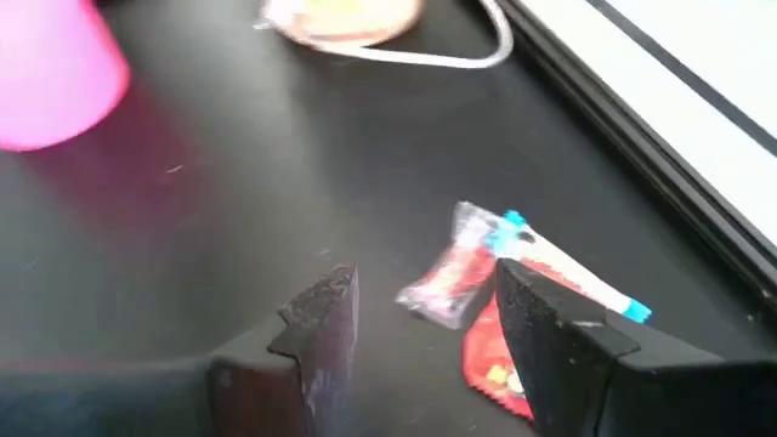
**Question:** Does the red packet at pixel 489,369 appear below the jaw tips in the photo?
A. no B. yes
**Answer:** B

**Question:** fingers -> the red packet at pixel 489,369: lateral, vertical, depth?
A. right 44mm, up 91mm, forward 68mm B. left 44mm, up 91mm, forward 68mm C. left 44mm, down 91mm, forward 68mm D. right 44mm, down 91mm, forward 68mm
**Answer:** D

